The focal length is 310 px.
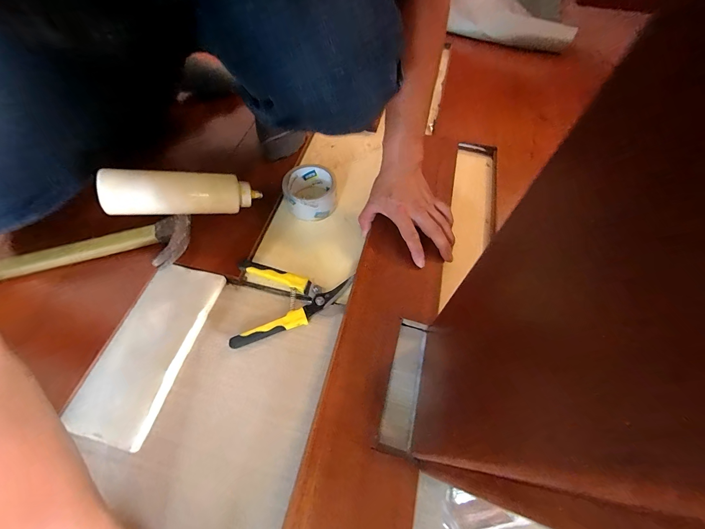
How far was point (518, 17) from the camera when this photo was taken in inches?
31.93

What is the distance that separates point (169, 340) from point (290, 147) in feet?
1.36

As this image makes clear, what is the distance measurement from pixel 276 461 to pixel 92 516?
16.5 centimetres

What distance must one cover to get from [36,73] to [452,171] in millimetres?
669

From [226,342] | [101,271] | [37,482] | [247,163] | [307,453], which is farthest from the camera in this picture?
[247,163]

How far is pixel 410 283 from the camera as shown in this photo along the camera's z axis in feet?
1.48

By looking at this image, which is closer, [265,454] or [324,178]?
[265,454]

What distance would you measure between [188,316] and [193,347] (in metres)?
0.04

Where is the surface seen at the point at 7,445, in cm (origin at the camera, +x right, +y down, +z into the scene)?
(-23.6, 12.3, 20.9)

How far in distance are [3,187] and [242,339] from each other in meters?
0.37

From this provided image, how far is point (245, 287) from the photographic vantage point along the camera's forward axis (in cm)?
46.8

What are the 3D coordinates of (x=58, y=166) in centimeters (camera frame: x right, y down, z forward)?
(-44.5, -14.9, 46.2)

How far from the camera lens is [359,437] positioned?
1.145 ft

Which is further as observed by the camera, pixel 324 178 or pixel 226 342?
pixel 324 178

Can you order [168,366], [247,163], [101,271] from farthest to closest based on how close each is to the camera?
[247,163] → [101,271] → [168,366]

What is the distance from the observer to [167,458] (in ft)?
1.17

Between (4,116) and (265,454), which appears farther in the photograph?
(4,116)

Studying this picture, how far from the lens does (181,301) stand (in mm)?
436

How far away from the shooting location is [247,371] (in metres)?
0.41

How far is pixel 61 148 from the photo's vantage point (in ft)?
1.53

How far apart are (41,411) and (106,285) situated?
0.30 m

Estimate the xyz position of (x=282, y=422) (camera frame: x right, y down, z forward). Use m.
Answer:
(-0.086, 0.194, 0.378)

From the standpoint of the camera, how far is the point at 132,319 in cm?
42.9
